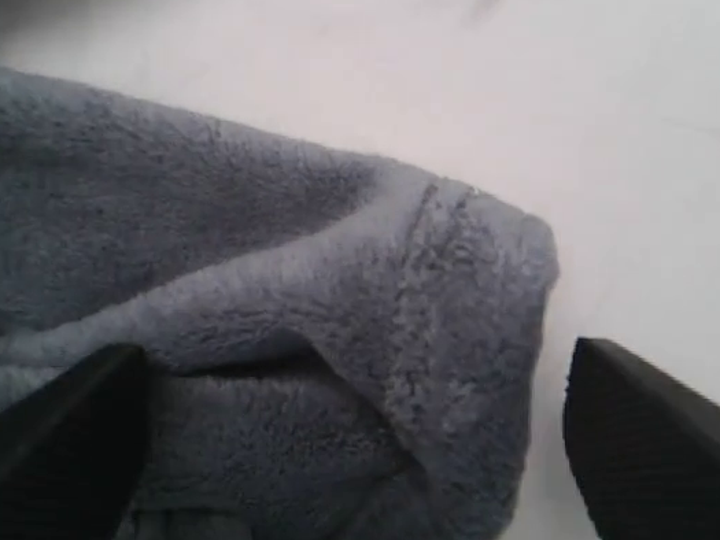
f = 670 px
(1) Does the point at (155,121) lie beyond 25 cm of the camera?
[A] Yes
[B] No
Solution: B
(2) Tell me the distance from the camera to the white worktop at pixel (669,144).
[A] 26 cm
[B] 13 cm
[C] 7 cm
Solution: B
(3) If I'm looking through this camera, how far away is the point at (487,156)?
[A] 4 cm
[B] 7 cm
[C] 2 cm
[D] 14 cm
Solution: D
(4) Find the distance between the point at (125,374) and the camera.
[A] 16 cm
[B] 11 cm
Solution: B
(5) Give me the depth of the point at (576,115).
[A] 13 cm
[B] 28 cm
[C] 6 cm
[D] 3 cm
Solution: A
